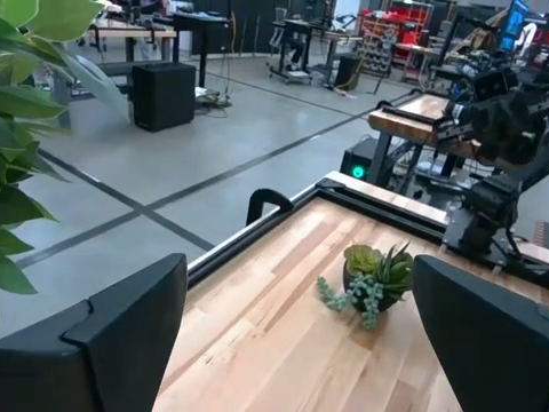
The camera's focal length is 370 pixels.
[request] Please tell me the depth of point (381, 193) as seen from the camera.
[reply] 98.7cm
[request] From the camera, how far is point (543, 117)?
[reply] 54.2cm
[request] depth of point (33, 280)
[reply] 175.6cm
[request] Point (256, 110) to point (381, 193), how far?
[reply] 423.9cm
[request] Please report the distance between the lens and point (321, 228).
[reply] 80.9cm
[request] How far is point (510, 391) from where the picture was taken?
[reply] 6.9cm
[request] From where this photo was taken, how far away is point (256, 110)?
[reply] 500.2cm
